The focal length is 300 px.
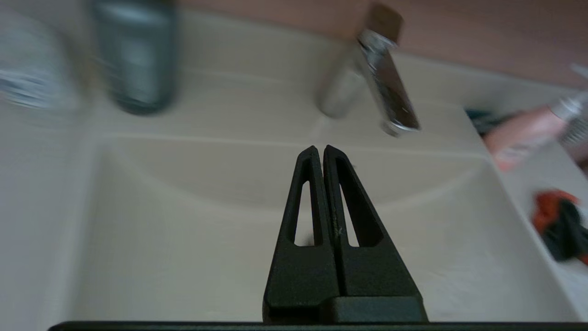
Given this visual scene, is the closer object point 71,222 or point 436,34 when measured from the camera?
point 71,222

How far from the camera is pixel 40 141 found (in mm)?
369

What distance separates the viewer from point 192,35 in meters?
0.385

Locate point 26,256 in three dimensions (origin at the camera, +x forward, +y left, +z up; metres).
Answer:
(0.310, 0.283, -0.092)

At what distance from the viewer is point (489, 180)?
0.509 meters

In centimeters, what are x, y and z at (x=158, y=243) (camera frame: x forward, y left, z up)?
(37.5, 17.4, -9.5)

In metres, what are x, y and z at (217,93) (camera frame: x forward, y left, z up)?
(0.419, 0.109, 0.107)

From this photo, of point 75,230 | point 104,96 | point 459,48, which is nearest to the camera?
point 75,230

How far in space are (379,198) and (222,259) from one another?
0.275m

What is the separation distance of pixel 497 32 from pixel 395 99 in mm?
328

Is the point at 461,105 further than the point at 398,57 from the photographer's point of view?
Yes

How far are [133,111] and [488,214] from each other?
0.557m

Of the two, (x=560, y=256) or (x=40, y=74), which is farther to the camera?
(x=560, y=256)

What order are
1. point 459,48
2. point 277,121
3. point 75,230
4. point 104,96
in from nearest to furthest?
point 75,230 → point 104,96 → point 277,121 → point 459,48

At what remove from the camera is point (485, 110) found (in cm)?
60.6

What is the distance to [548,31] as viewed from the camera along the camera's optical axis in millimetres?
518

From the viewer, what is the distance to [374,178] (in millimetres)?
500

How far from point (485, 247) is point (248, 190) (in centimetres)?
39.9

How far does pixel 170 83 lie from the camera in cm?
34.0

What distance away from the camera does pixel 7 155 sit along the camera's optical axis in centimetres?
35.0

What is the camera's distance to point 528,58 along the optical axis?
1.832ft

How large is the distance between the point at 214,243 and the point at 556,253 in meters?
0.551

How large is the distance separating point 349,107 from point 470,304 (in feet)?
1.165
